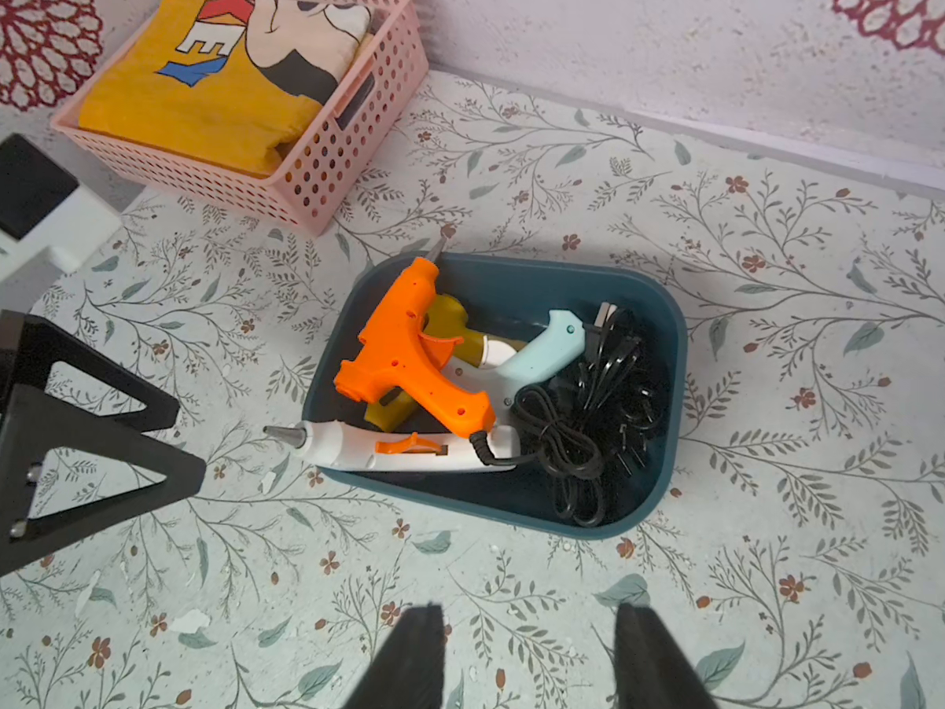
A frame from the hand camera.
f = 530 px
[request] how far the orange hot melt glue gun at 404,357 from gripper fingers
Answer in centimeters. Round it. Number only.
[reply] 26
